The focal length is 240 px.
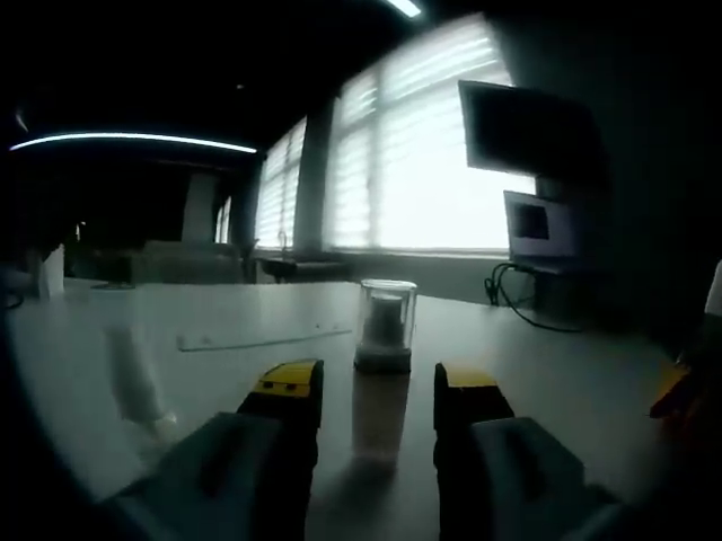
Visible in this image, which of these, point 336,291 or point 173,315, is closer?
point 173,315

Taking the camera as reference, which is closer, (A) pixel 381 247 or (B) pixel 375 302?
(B) pixel 375 302

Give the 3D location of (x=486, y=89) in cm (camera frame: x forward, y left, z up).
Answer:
(62.2, -43.1, 62.1)

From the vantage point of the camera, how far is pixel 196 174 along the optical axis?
381.1 centimetres

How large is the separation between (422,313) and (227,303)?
490 millimetres

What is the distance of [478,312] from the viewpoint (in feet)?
1.889

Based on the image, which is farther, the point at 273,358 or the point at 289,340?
the point at 289,340

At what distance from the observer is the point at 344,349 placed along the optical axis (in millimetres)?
325

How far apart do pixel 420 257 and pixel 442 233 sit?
0.194 m

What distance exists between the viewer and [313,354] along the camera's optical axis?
298 millimetres

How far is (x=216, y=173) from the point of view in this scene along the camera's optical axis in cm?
410.3

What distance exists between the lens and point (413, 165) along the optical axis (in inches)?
57.82

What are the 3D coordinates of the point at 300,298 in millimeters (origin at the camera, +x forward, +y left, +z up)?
(695, 201, -111)

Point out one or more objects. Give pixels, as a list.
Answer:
- small clear-capped pump bottle (385, 327)
- white table (564, 372)

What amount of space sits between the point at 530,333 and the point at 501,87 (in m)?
0.832

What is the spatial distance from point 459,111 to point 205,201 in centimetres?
481.7

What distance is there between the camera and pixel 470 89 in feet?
2.099

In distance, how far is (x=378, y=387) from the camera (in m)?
0.104
